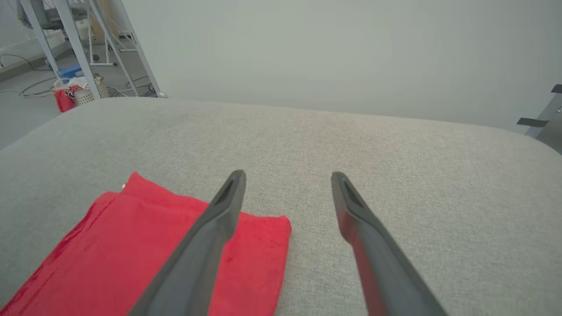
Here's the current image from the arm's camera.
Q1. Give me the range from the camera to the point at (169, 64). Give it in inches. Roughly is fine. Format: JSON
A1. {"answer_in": 29}

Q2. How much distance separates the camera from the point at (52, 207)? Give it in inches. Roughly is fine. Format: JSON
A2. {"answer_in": 11}

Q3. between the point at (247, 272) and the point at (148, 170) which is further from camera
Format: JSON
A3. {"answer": "point at (148, 170)"}

